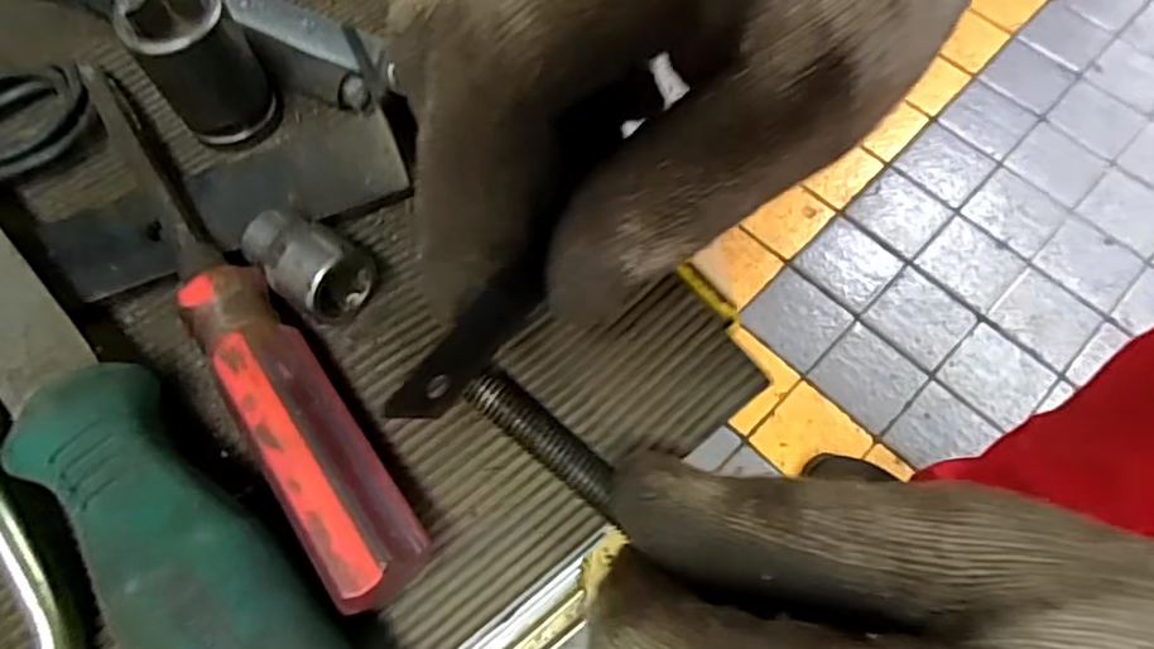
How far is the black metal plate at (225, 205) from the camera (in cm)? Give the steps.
Edge pixels: (52, 262), (394, 140)
Actual size: about 9.5 cm
Apparent size = sqrt((394 - 52)^2 + (262 - 140)^2) = 363 px
Focal length: about 710 px
Depth = focal length * actual size / apparent size = 710 * 9.5 / 363 = 18.6 cm
